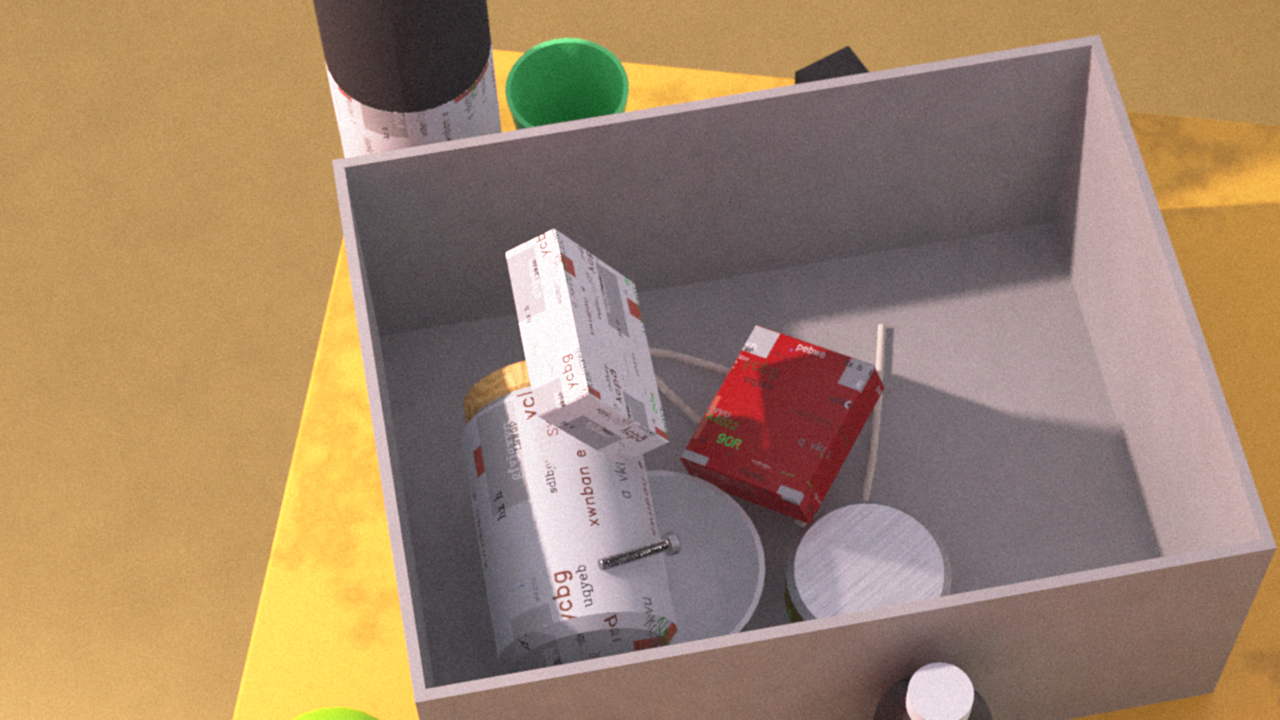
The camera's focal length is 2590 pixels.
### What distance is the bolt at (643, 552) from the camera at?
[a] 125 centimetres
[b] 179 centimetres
a

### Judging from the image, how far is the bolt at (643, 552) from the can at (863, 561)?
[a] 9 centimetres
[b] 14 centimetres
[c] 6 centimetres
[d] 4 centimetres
b

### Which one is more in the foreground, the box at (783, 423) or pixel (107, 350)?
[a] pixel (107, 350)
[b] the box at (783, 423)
b

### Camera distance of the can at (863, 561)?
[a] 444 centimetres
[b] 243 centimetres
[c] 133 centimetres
c

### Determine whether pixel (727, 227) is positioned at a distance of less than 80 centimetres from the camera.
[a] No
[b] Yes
a

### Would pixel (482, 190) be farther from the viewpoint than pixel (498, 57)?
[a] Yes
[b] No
b

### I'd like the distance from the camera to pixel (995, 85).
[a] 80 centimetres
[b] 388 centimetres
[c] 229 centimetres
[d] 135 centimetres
d

